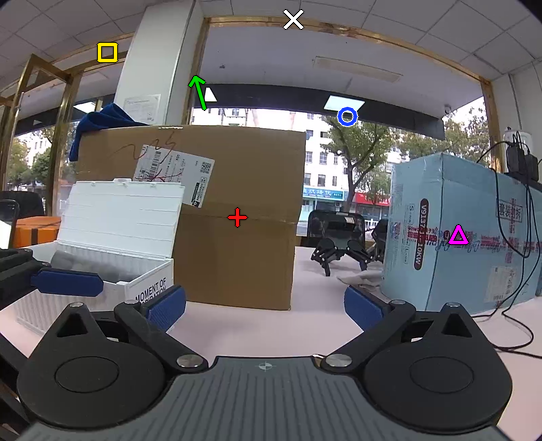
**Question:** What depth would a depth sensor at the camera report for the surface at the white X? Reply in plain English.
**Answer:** The surface at the white X is at a depth of 1759 millimeters.

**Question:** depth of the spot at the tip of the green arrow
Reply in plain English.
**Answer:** The range from the camera to the spot at the tip of the green arrow is 1918 millimeters.

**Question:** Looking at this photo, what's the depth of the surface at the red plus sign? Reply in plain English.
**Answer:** The depth of the surface at the red plus sign is 366 millimeters.

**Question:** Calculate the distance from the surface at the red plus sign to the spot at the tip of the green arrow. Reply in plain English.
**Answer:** The surface at the red plus sign and the spot at the tip of the green arrow are 2110 millimeters apart.

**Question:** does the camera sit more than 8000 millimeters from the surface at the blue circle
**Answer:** no

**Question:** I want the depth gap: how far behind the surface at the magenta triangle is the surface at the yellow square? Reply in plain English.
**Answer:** The range offset of the surface at the yellow square beyond the surface at the magenta triangle is 1646 millimeters.

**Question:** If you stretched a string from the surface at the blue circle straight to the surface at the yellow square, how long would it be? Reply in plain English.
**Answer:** Straight-line distance, the surface at the blue circle to the surface at the yellow square: 3661 millimeters.

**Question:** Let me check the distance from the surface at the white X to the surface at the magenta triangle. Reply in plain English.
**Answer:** The Euclidean distance from the surface at the white X to the surface at the magenta triangle measures 2416 millimeters.

